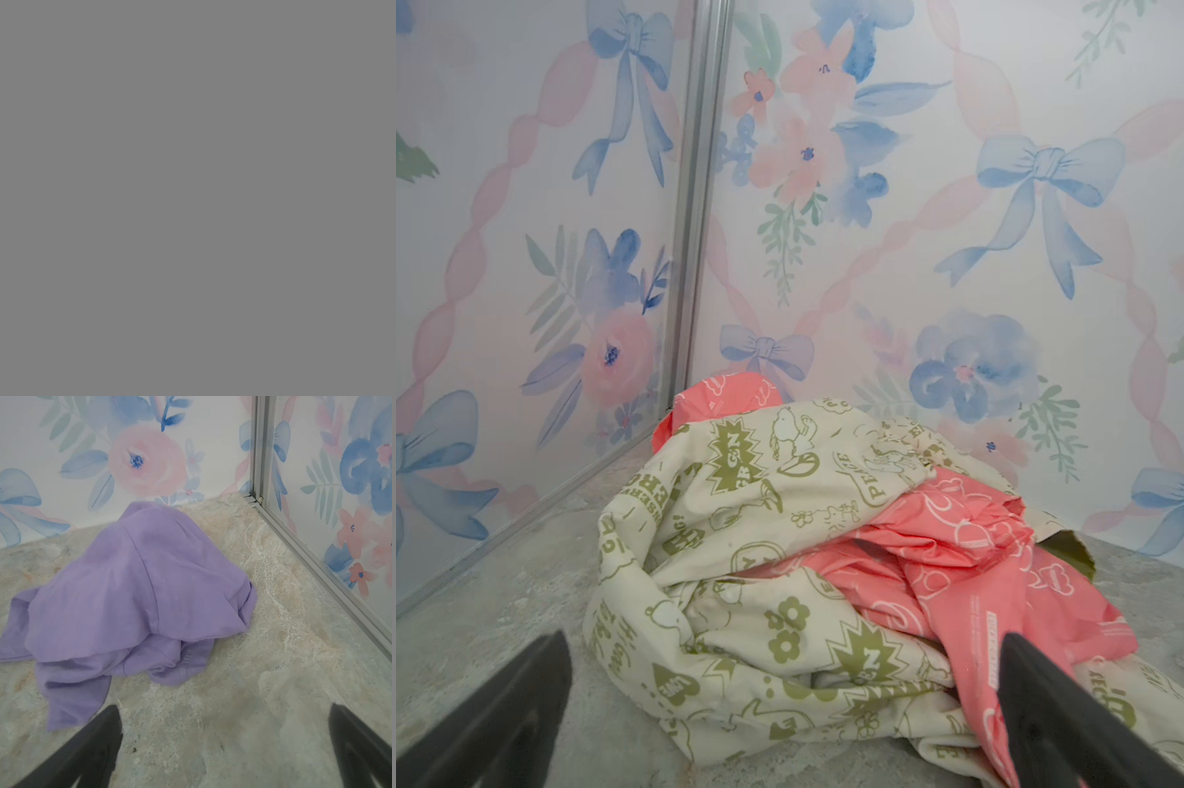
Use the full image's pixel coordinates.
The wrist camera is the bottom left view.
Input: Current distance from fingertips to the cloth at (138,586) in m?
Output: Around 0.150 m
